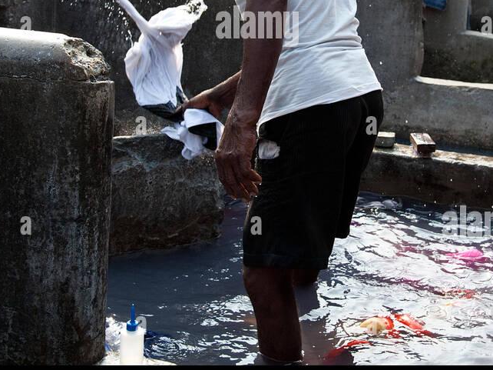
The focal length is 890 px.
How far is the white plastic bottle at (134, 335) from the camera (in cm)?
242.4
